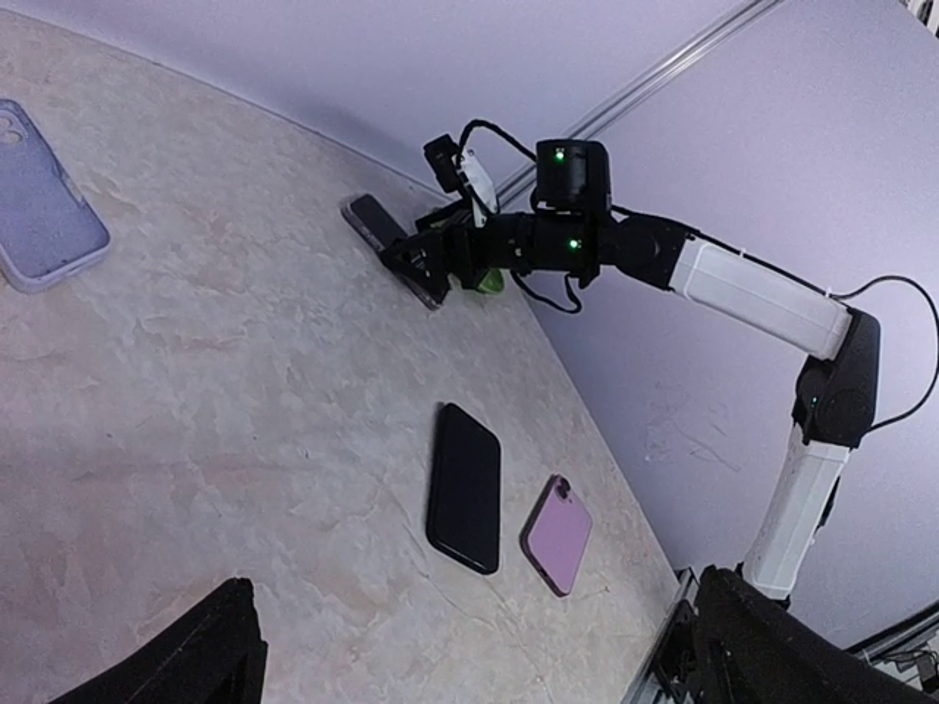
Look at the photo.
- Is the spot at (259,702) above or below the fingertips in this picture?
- The spot at (259,702) appears below the fingertips in the picture.
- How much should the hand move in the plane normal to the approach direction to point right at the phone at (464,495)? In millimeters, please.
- To center the phone at (464,495) on the tool axis, the gripper moves 5 mm left and 189 mm down.
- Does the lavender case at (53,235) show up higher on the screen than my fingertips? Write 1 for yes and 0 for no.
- 1.
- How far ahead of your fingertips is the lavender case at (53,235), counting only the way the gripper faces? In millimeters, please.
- Roughly 168 mm ahead of the tips.
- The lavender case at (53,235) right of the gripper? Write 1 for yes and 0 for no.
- 0
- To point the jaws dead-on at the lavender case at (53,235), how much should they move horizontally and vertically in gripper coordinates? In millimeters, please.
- Move the gripper 238 mm left and 49 mm up.
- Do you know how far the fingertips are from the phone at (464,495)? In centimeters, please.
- 31.1 cm, roughly.
